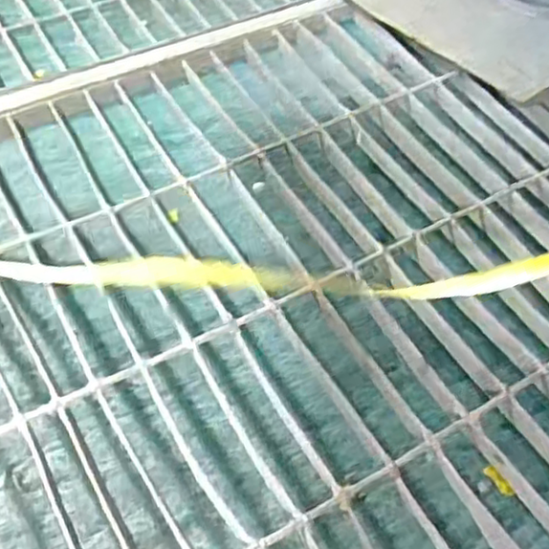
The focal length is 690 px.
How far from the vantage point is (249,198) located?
746mm

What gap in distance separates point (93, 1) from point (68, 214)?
13.94 inches

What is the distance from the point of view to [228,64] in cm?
85.2

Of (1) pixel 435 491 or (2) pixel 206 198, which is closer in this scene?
(1) pixel 435 491

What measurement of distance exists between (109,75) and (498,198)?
469 millimetres

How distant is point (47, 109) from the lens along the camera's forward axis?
2.589 ft

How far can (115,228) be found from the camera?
0.707 m

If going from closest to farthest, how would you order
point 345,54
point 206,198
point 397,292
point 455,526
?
point 455,526 < point 397,292 < point 206,198 < point 345,54

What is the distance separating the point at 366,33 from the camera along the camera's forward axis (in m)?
0.887

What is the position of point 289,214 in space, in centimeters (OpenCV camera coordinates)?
(1.6, -6.5, 75.1)

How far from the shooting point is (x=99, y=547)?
602 mm

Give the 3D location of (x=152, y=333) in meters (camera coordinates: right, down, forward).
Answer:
(-0.121, 0.058, 0.696)

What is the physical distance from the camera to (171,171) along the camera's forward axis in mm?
747

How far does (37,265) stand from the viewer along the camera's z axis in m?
0.673

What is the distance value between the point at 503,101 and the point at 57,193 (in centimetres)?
53.0

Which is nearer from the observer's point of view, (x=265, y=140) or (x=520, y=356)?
(x=520, y=356)

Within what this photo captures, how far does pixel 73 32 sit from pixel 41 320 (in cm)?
40.2

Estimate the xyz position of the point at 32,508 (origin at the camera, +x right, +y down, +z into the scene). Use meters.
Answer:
(-0.210, 0.203, 0.613)

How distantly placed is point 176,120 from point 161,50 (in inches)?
4.12

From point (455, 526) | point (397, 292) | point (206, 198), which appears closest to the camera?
point (455, 526)

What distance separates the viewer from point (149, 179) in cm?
76.3

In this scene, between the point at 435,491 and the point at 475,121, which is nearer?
the point at 435,491

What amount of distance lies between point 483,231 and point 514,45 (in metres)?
0.255
